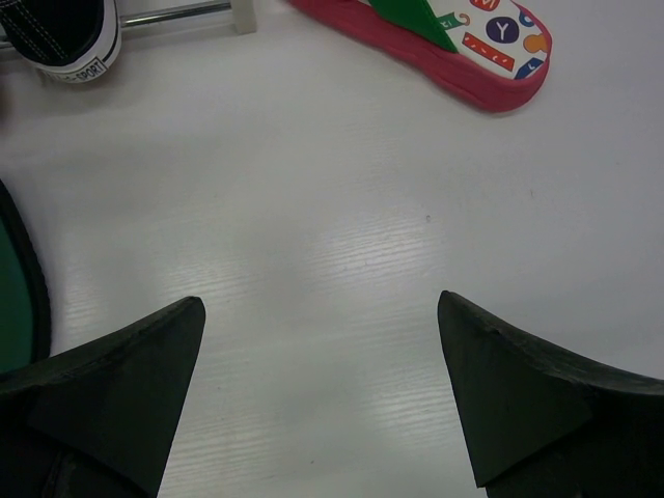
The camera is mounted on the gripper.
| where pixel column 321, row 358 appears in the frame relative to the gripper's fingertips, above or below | below |
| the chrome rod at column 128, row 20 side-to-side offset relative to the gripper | left 0.151 meters |
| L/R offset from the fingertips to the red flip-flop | right 0.119 meters |
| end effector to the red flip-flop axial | 0.233 meters |
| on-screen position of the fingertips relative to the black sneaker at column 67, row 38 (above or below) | below |
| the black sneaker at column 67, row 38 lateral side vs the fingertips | left |
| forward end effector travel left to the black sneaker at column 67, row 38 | 0.184 meters |
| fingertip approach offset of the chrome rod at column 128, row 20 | 0.255 meters |
